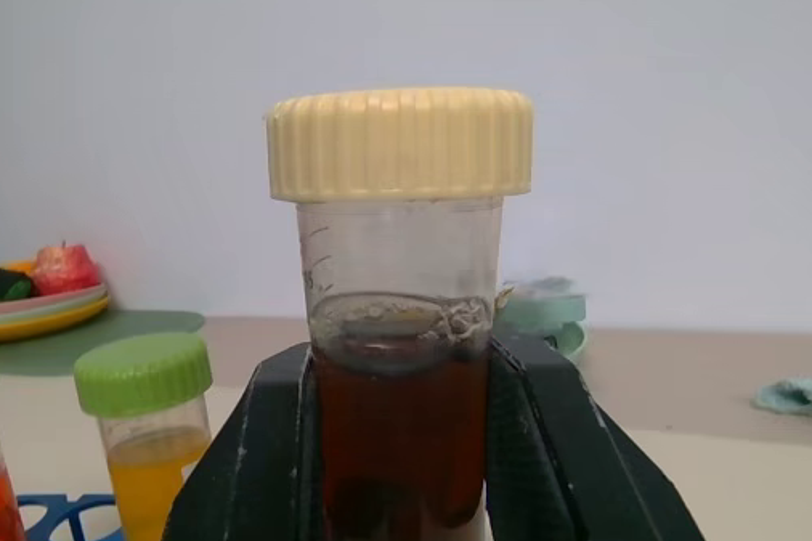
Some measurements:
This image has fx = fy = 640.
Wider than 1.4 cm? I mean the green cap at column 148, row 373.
yes
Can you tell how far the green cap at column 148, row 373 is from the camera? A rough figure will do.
15 cm from the camera.
